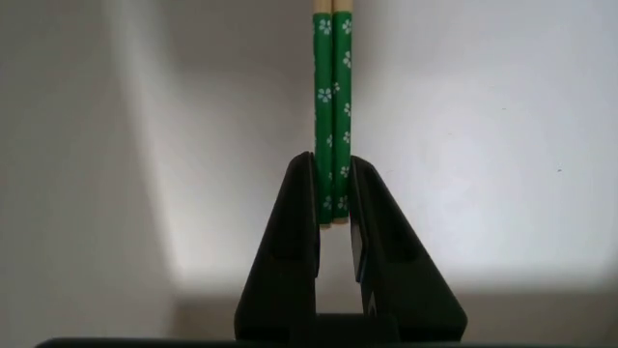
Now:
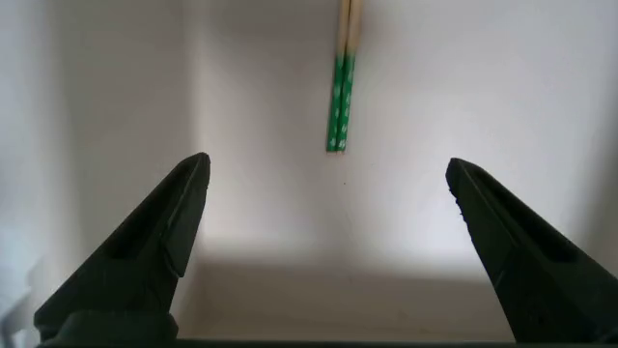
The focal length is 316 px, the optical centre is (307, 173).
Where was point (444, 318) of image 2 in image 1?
[483, 334]
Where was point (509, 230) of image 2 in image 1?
on the gripper
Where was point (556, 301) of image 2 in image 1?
on the gripper
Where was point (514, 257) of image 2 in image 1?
on the gripper
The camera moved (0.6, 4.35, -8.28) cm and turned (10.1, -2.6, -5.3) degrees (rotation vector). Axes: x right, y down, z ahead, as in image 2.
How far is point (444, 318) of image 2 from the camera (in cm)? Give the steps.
Same point in image 1: (483, 334)
Lens distortion: small
Without the rotation = (483, 334) rotated by (-10.1, 2.6, 5.3) degrees = (505, 438)
Disparity in y = 438 − 318 = 120 px
Pixels from centre = 438 − 173 = 265 px
Depth = (focal length × move down − pixels from centre × move ahead) / disparity = (316 × 4.35 − 265 × (-8.28)) / 120 = (1374.6 − (-2194.2)) / 120 = 3568.8 / 120 = 29.7 cm
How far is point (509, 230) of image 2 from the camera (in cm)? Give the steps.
Same point in image 1: it moves with the camera, so can't triangulate
Depth by eye ≈ 9.1 cm
